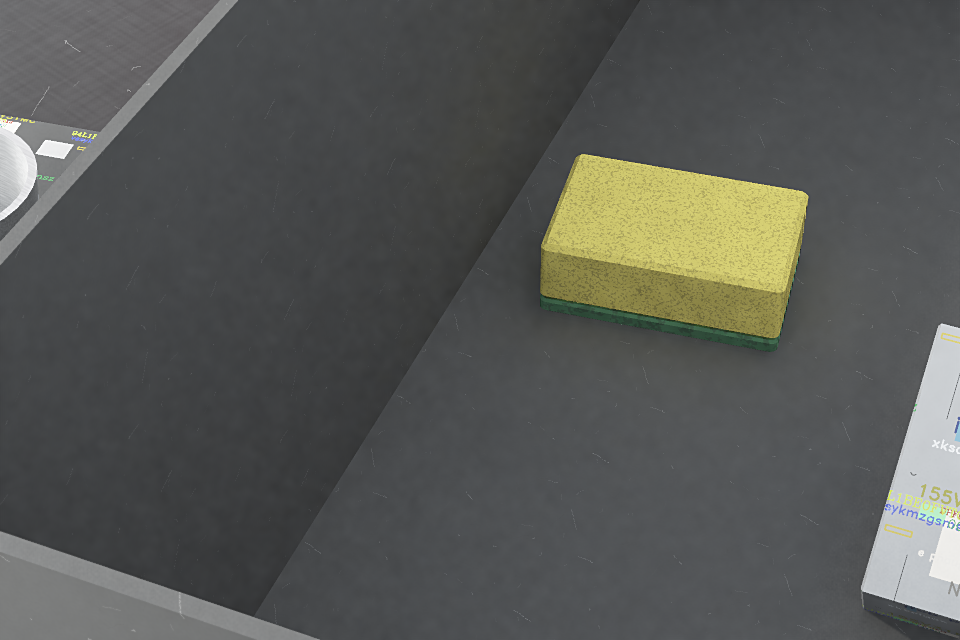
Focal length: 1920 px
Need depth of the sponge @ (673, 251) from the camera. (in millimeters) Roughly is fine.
702 millimeters.
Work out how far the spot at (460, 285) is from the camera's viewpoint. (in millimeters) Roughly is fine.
737 millimeters.
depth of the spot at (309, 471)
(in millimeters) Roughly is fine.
635 millimeters.
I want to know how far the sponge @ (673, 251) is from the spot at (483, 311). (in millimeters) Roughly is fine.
77 millimeters.
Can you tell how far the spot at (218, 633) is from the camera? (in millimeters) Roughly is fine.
348 millimeters.
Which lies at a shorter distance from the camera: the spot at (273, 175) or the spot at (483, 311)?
The spot at (273, 175).
